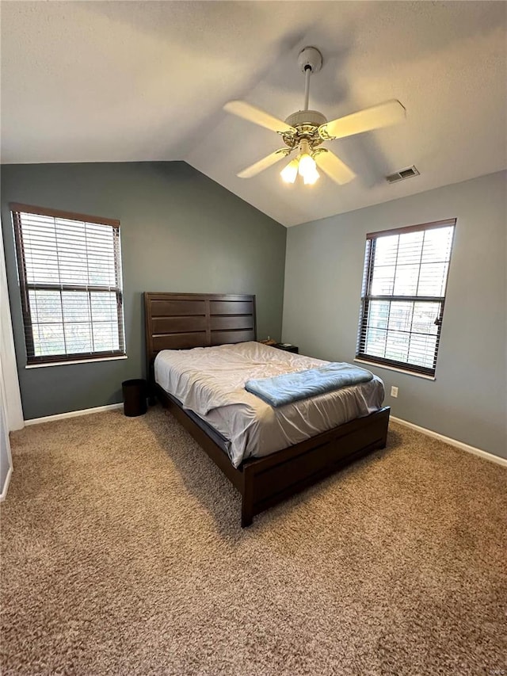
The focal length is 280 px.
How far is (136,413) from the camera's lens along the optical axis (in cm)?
321

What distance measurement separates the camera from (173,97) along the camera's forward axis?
2.09 metres

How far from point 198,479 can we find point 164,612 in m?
0.92

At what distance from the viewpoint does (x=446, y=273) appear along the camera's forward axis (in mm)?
2771

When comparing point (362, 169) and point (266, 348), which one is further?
point (266, 348)

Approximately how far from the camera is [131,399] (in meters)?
3.16

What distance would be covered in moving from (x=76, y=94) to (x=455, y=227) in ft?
10.7

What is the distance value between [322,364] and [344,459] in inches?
37.3

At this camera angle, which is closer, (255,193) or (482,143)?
(482,143)

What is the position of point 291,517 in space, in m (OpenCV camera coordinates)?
(0.25, 1.18, 1.83)

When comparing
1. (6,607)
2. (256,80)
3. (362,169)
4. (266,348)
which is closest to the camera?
(6,607)

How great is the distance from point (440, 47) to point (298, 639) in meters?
3.26

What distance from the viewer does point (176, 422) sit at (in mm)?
3076

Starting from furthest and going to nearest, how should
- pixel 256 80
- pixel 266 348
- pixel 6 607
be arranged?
pixel 266 348
pixel 256 80
pixel 6 607

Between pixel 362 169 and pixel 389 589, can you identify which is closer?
pixel 389 589

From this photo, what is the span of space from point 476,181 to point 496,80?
0.88m

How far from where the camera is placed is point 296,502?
195cm

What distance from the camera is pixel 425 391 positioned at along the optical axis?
2979 millimetres

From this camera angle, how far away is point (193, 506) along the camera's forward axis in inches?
74.9

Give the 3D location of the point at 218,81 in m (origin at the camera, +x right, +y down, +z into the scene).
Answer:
(-0.26, -1.88, 2.03)

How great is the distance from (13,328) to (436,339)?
427 centimetres

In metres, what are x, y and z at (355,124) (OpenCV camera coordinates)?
(0.61, -1.28, 1.66)

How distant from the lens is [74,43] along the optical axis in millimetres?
1438
